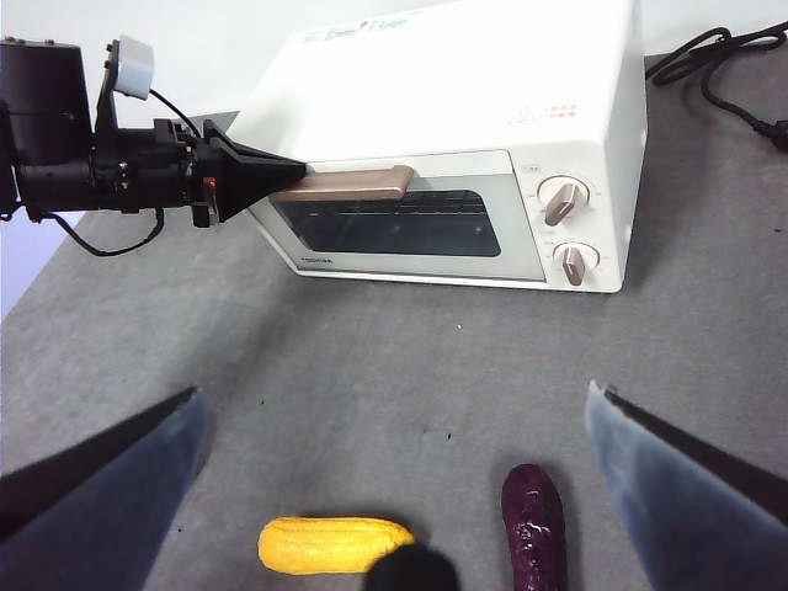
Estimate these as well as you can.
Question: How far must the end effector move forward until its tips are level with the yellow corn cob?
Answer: 22.6 centimeters in the pointing direction.

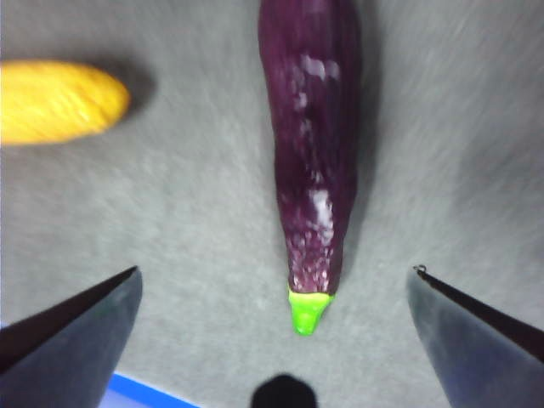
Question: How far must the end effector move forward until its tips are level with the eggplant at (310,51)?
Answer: 4.7 centimeters in the pointing direction.

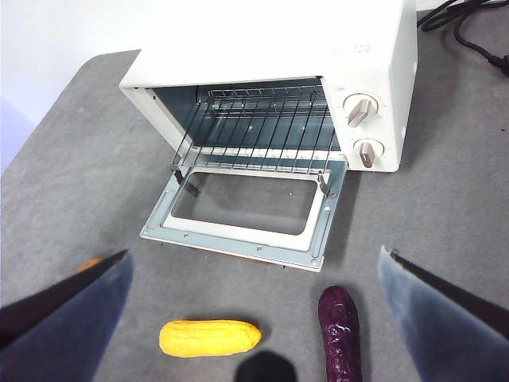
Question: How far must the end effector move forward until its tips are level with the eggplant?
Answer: 19.9 centimeters in the pointing direction.

